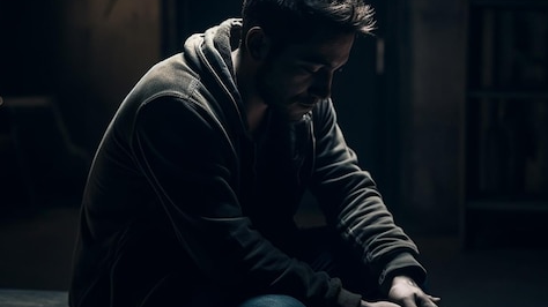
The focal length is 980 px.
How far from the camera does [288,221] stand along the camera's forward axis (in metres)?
2.68

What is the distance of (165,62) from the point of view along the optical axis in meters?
2.43

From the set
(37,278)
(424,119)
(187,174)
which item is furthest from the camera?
(424,119)

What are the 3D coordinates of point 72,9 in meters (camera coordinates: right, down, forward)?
(-1.28, -0.91, 6.28)

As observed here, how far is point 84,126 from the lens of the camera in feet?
20.8

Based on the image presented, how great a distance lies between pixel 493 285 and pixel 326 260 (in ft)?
6.42

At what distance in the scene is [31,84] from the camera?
255 inches

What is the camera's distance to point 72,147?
20.9ft

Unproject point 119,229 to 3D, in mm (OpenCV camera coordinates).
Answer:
(-372, 183, 2388)

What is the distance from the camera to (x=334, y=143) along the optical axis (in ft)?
9.35

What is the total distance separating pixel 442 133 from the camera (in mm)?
5484

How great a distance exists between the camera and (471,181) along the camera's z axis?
5.13 metres

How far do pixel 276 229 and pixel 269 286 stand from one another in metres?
0.39

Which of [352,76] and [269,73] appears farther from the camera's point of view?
[352,76]

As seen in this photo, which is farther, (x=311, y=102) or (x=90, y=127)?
(x=90, y=127)

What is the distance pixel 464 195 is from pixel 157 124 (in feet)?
10.1

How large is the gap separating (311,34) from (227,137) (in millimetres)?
317

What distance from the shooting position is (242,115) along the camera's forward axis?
95.2 inches

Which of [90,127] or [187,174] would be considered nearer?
[187,174]

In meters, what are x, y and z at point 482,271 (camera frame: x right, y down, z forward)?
(0.99, 0.56, 4.66)

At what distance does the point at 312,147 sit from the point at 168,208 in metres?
0.58

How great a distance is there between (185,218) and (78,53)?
426 centimetres

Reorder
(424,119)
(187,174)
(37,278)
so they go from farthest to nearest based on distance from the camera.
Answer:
1. (424,119)
2. (37,278)
3. (187,174)
